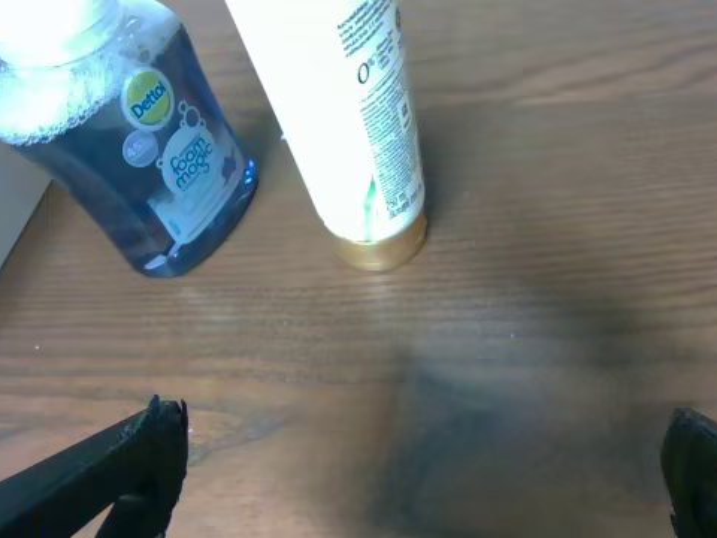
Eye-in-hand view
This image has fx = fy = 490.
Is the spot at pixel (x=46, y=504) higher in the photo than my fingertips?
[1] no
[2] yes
[1] no
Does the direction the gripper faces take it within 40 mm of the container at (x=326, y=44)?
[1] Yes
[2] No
[2] No
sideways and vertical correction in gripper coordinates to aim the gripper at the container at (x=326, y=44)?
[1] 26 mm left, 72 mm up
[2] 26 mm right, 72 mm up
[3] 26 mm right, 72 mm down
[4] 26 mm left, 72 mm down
[1] 26 mm left, 72 mm up
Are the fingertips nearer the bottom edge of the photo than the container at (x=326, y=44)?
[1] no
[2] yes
[2] yes
